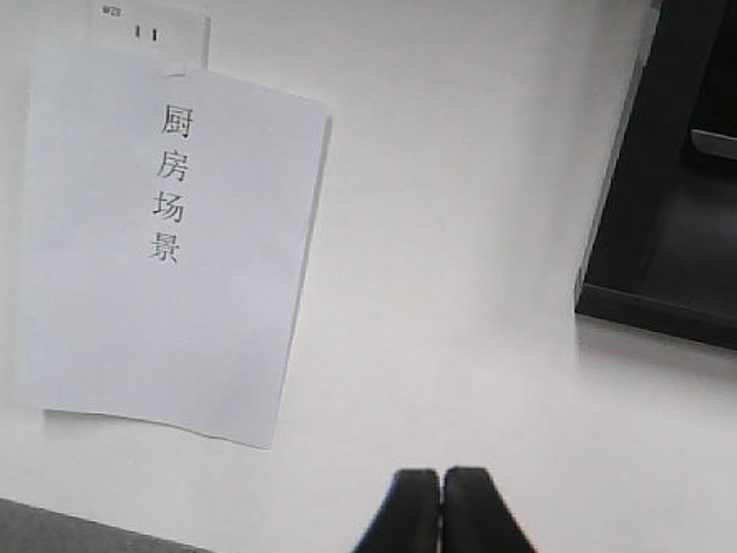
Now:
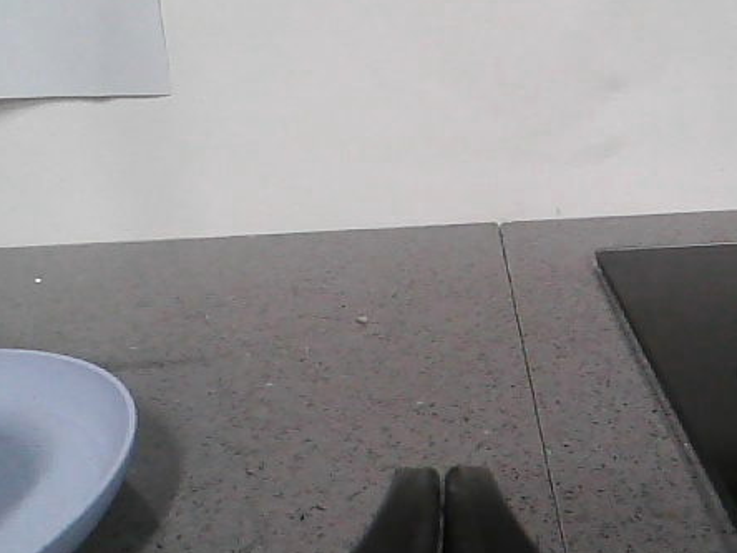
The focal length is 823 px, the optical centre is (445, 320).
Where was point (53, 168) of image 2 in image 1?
[150, 474]
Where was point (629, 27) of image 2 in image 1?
[687, 519]
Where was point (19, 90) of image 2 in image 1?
[141, 414]
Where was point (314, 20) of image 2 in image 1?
[411, 433]
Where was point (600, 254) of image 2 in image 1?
out of view
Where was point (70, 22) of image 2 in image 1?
[203, 378]
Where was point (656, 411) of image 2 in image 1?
out of view
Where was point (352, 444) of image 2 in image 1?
out of view
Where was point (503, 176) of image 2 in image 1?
out of view
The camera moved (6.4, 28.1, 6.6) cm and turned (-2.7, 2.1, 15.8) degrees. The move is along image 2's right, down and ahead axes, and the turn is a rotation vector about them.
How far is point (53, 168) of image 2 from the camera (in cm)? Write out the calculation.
Same point in image 1: (150, 474)
Lens distortion: small
With the camera's turn undone = (150, 474) rotated by (2.7, -2.1, -15.8) degrees = (167, 515)
Parallax in y = 515 - 168 = 347 px
Pixels from centre = 515 - 320 = 195 px
Depth = (focal length * move down - pixels from centre * move ahead) / parallax = (823 * 28.1 - 195 * 6.6) / 347 = (23126.3 - 1287) / 347 = 21839.3 / 347 = 62.9 cm
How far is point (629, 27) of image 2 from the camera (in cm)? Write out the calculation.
Same point in image 1: (687, 519)
Lens distortion: small
With the camera's turn undone = (687, 519) rotated by (2.7, -2.1, -15.8) degrees = (692, 409)
Parallax in y = 409 - 27 = 382 px
Pixels from centre = 409 - 320 = 89 px
Depth = (focal length * move down - pixels from centre * move ahead) / parallax = (823 * 28.1 - 89 * 6.6) / 382 = (23126.3 - 587.4) / 382 = 22538.9 / 382 = 59.0 cm
